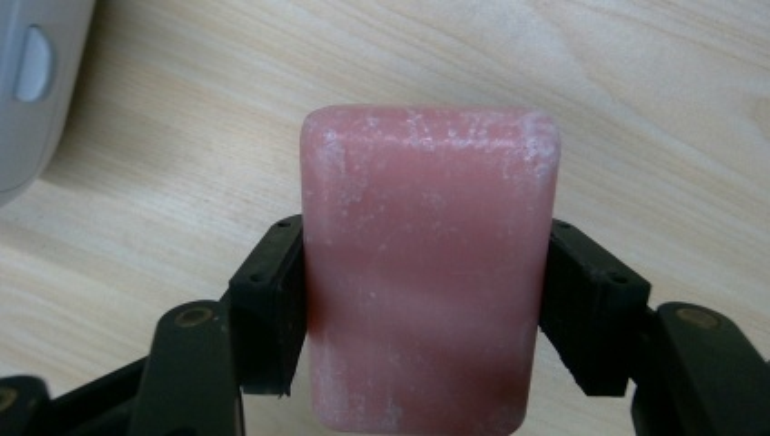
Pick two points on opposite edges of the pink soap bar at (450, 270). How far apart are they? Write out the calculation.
Real size ≈ 4.4 cm
Edge pixels: (307, 268), (541, 272)
Size in pixels = √((541 - 307)² + (272 - 268)²) = 234 px
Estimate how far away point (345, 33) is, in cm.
13.9
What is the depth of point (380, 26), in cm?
13.8
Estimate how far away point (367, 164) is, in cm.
6.7
